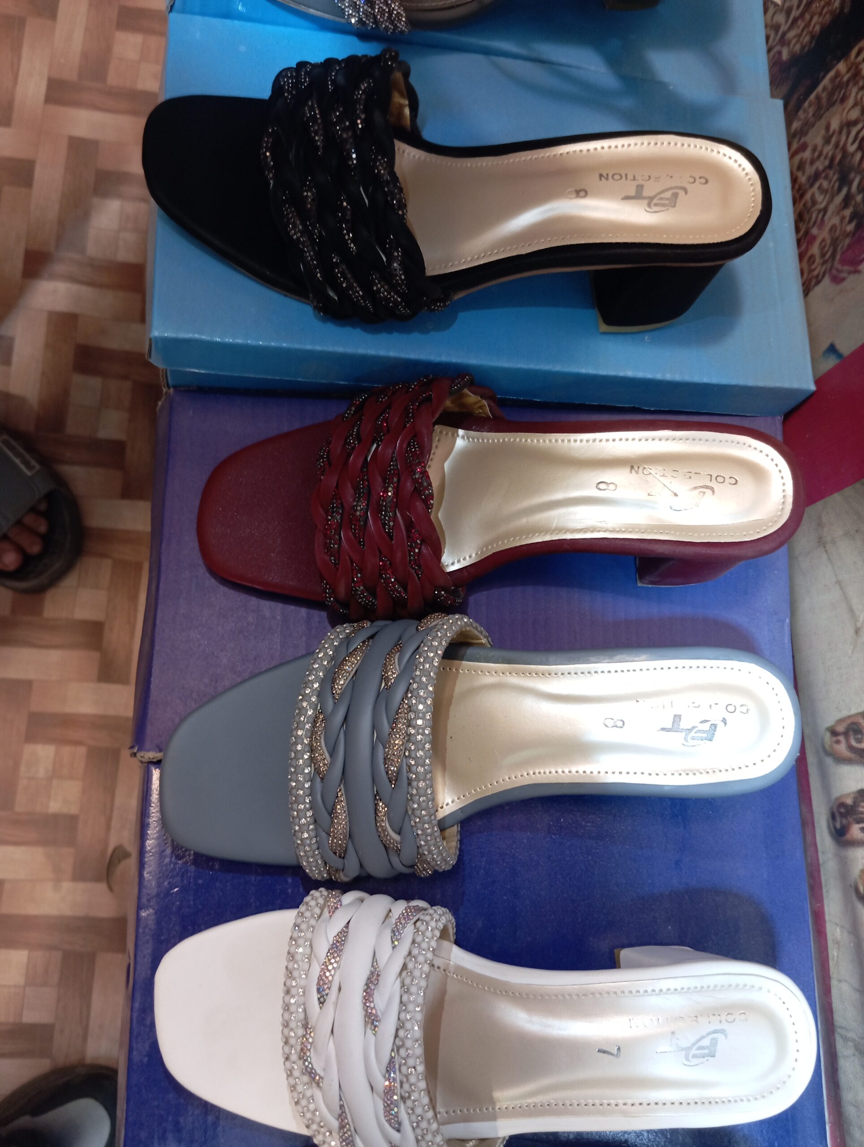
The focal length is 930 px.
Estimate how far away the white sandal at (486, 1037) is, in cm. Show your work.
Opposite edges: (156, 1020), (815, 1020)
Actual span: about 24.7 cm
Apparent span = 815 - 156 = 659 px
Depth = focal length * actual span / apparent span = 930 * 24.7 / 659 = 34.9 cm
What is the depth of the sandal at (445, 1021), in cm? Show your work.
Opposite edges: (153, 1016), (811, 1016)
Actual span: about 24.7 cm
Apparent span = 811 - 153 = 658 px
Depth = focal length * actual span / apparent span = 930 * 24.7 / 658 = 34.9 cm
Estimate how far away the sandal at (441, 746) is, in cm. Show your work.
Opposite edges: (159, 774), (799, 706)
Actual span: about 25.6 cm
Apparent span = sqrt((799 - 159)^2 + (774 - 706)^2) = 644 px
Depth = focal length * actual span / apparent span = 930 * 25.6 / 644 = 37.0 cm
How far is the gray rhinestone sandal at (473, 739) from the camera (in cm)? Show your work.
Opposite edges: (161, 776), (800, 711)
Actual span: about 25.6 cm
Apparent span = sqrt((800 - 161)^2 + (776 - 711)^2) = 642 px
Depth = focal length * actual span / apparent span = 930 * 25.6 / 642 = 37.1 cm
